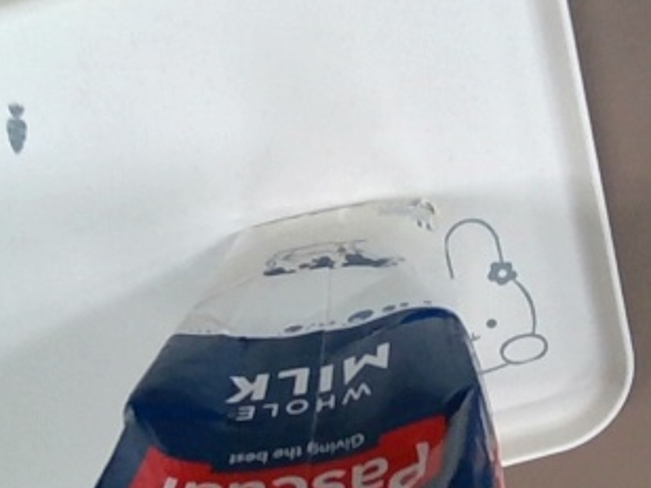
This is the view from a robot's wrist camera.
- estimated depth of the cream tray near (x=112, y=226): 29.8 centimetres
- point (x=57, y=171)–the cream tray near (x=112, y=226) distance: 2.7 centimetres
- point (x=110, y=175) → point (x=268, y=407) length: 15.8 centimetres
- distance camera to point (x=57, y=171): 29.3 centimetres
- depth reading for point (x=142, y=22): 27.9 centimetres
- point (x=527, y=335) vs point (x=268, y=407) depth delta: 14.8 centimetres
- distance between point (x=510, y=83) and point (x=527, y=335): 9.6 centimetres
